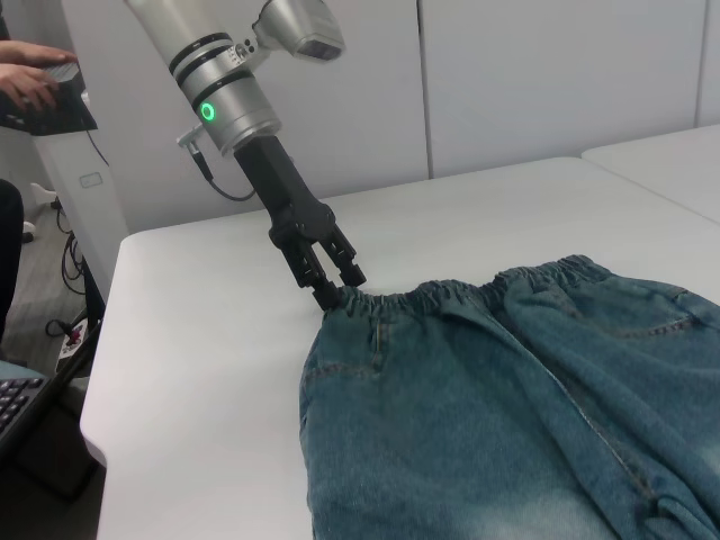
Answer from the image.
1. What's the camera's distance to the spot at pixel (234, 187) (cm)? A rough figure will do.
89 centimeters.
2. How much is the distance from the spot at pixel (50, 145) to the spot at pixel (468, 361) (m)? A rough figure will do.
1.48 meters.
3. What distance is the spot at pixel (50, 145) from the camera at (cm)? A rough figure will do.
167 centimeters.
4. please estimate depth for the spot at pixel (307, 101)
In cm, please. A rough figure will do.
85 centimeters.
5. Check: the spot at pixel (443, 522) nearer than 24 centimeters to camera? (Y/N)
N.
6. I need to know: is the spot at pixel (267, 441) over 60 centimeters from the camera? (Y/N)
N.
